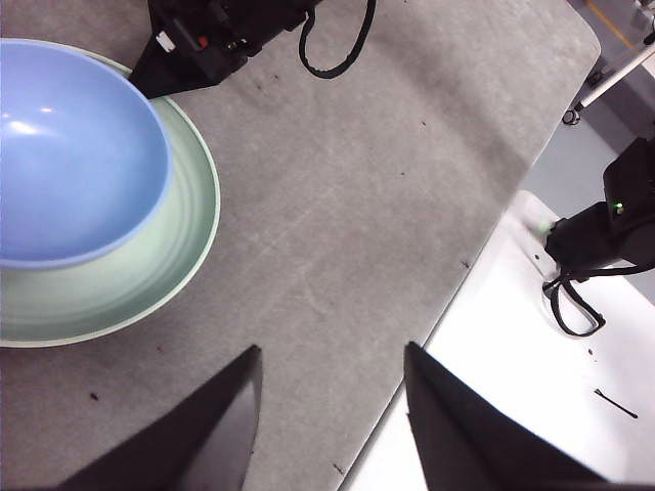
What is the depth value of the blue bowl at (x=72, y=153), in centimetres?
28.7cm

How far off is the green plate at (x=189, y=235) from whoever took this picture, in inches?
12.4in

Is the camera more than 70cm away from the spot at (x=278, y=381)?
No

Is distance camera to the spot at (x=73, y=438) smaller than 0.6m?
Yes

